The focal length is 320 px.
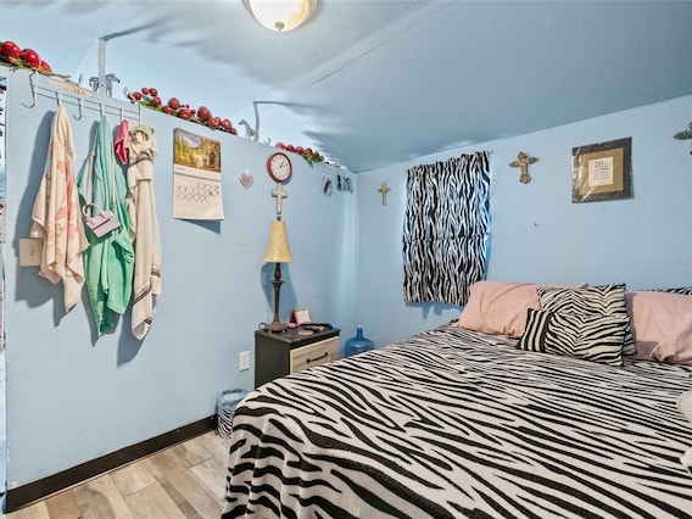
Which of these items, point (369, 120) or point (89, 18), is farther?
point (369, 120)

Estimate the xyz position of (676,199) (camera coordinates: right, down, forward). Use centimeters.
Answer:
(190, -35, 196)

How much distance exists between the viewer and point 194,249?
80.1 inches

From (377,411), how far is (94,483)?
1.63 meters

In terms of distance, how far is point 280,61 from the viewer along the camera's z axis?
5.79 ft

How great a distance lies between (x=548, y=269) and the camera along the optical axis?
7.74ft

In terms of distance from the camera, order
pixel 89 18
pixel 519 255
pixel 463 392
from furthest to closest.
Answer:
1. pixel 519 255
2. pixel 89 18
3. pixel 463 392

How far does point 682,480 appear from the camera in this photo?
0.72 m

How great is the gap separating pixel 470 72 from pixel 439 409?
1732 mm

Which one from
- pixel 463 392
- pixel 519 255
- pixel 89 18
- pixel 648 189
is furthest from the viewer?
pixel 519 255

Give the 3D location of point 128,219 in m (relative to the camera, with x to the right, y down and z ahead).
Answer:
(-1.17, -0.21, 1.68)

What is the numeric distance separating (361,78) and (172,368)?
6.80ft

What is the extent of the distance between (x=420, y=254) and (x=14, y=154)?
2650mm

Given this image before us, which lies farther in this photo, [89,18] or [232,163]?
[232,163]

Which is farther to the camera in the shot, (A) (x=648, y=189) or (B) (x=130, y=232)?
(A) (x=648, y=189)

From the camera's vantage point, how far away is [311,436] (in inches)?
35.4

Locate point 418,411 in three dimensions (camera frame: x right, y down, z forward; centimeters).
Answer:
(22, 47, 101)

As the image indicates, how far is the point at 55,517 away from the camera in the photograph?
1.36m

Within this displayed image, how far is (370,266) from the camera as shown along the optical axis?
3308 millimetres

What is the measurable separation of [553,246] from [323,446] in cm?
220

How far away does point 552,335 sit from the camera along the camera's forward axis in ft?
5.55

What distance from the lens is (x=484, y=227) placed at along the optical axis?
2.59 m

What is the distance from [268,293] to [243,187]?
813mm
